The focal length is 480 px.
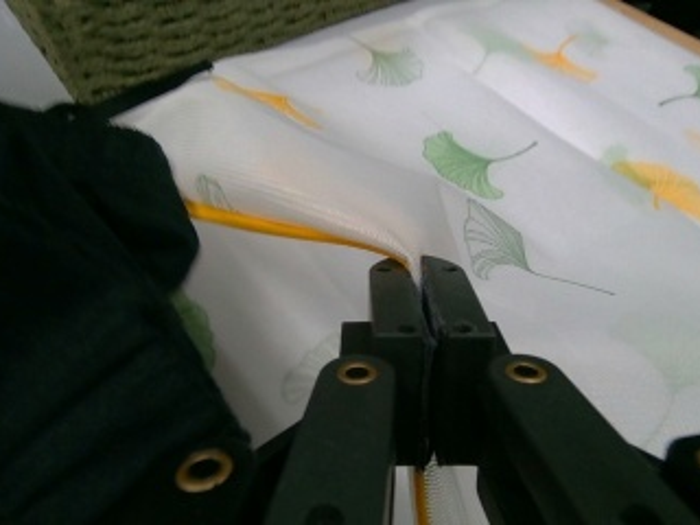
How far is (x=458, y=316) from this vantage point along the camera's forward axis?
0.08 meters

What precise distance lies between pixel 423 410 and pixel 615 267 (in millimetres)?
182

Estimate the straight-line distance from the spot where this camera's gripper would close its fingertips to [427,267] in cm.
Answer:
0.8

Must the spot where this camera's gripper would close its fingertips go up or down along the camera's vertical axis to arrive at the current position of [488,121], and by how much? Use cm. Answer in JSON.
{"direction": "up", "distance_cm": 9.1}

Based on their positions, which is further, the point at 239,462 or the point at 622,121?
the point at 622,121

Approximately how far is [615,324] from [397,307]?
16.0 cm

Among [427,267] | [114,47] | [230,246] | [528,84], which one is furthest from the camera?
[528,84]

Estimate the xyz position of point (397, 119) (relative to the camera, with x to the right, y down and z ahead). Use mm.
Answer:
(28, -83, 275)

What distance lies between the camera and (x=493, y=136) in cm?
27.2

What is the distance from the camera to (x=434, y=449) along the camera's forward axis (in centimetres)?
8.1

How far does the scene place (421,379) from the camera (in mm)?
79

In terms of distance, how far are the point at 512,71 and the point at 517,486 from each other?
311 millimetres

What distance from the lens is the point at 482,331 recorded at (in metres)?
0.08

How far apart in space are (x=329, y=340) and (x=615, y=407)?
11.5cm

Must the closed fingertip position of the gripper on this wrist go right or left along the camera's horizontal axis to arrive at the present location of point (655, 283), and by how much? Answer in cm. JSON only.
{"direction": "right", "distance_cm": 13.0}

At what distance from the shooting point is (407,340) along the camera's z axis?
0.08 m

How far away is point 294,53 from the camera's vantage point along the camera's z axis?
30.9 centimetres

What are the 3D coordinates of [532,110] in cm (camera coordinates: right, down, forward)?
(11.4, -9.5, 29.1)

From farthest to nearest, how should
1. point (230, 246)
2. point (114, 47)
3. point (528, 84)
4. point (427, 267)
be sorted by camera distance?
point (528, 84), point (114, 47), point (230, 246), point (427, 267)

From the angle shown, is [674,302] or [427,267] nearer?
[427,267]

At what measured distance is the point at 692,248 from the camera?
23.1 cm

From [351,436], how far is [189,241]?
16.2 cm

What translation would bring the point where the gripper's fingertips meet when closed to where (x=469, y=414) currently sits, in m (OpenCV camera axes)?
(0.005, 0.019, -0.034)

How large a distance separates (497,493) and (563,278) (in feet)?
0.55

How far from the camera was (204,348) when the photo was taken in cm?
18.3

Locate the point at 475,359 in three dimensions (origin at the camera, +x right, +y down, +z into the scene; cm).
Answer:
(2.1, 1.6, 7.7)

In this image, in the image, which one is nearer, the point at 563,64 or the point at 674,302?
the point at 674,302
